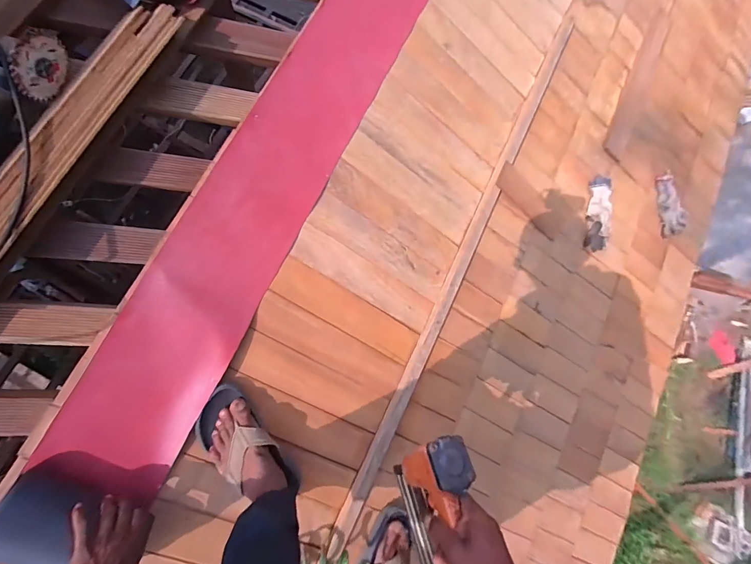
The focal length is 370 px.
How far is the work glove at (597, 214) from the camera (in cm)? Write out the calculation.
Edge pixels: (602, 176), (594, 252)
Real size ≈ 22.4 cm
Size in the image = √((602 − 594)² + (252 − 176)²) = 76 px
Distance from the camera = focal length × real size / size in the image = 370 × 22.4 / 76 = 109.1 cm
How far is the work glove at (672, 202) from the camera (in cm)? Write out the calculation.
Edge pixels: (665, 173), (675, 236)
Real size ≈ 21.0 cm
Size in the image = √((675 − 665)² + (236 − 173)²) = 64 px
Distance from the camera = focal length × real size / size in the image = 370 × 21.0 / 64 = 121.4 cm
